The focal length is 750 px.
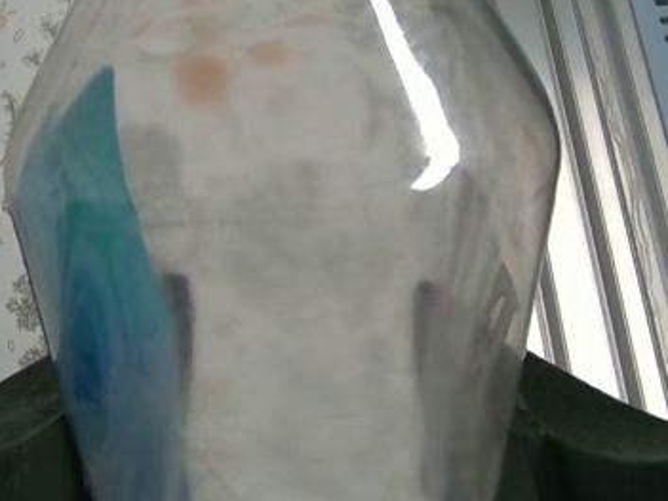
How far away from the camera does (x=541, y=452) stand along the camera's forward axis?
70 mm

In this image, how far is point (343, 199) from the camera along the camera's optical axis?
0.064 meters

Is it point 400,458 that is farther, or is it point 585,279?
point 585,279

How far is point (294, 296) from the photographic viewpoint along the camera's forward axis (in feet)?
0.216

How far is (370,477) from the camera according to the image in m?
0.074

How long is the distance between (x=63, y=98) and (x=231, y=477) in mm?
40

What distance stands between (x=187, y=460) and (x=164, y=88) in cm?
3.5

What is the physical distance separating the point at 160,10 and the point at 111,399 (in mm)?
38

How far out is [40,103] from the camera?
73 mm

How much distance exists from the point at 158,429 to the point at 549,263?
0.307 meters

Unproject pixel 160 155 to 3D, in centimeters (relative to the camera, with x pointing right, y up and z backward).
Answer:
(-1.5, 0.8, -6.3)

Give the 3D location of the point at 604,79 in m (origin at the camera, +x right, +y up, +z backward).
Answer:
(0.137, 0.087, -0.380)

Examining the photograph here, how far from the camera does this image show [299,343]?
6.7 cm

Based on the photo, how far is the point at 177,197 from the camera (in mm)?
63

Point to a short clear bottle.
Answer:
(286, 180)

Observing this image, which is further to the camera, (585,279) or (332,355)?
(585,279)

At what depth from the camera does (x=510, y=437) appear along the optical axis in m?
0.079
